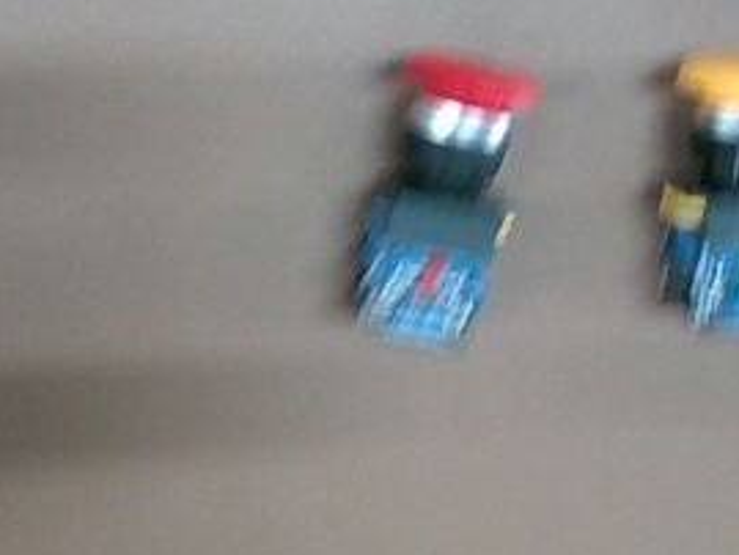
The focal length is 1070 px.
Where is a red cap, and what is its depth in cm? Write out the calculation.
Location: (446, 75)
Edges: (405, 67), (537, 97)
Apparent size = √((537 − 405)² + (97 − 67)²) = 135 px
Actual size ≈ 3.6 cm
Depth = focal length × actual size / apparent size = 1070 × 3.6 / 135 = 28.5 cm
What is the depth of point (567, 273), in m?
0.32
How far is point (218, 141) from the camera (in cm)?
29.9
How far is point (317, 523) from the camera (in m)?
0.33
